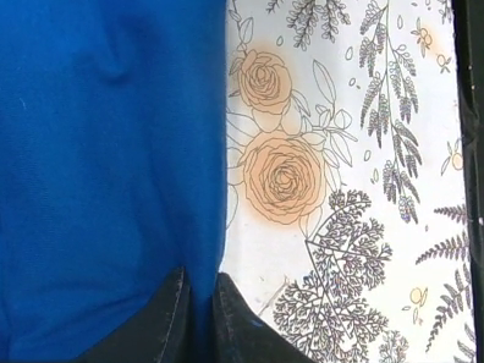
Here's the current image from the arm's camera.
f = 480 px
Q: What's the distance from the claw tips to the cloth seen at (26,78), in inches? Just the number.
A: 3.2
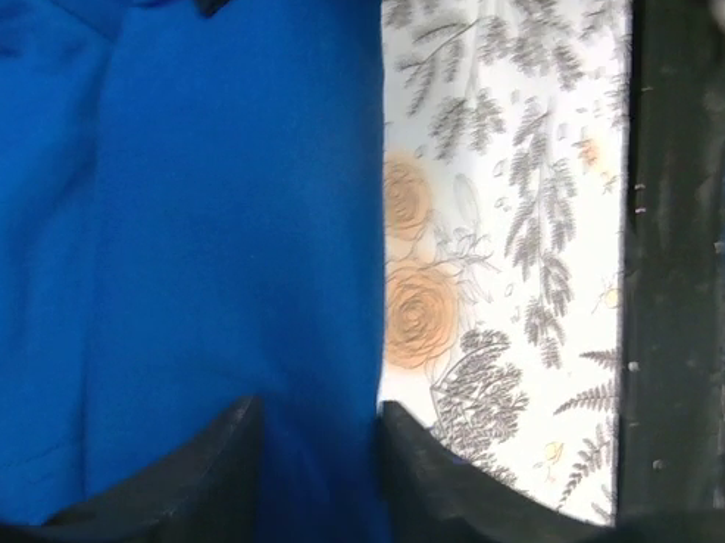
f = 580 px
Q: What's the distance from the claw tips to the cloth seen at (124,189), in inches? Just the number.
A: 3.0
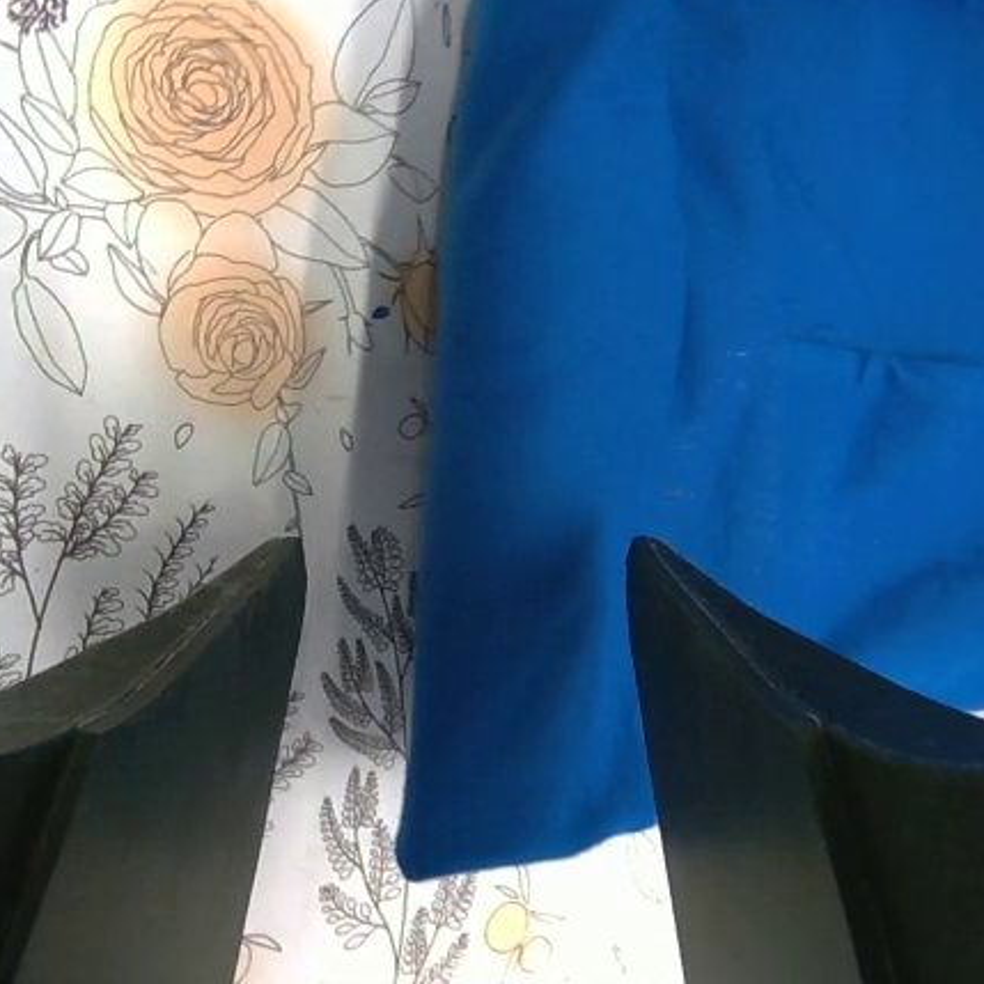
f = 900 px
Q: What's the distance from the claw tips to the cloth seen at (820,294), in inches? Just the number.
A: 4.4
